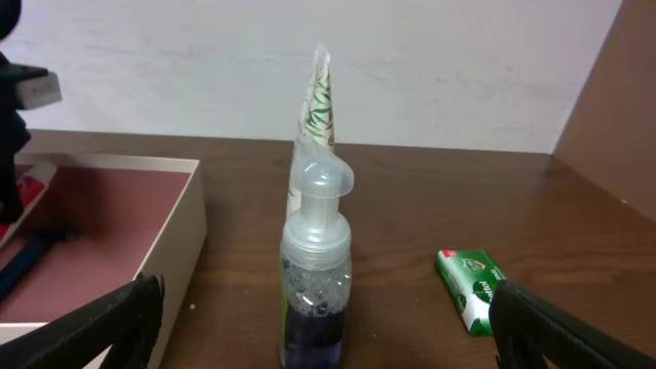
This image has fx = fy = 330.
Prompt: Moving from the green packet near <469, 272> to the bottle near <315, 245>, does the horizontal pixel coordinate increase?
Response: no

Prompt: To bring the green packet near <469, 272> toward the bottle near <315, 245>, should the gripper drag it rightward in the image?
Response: no

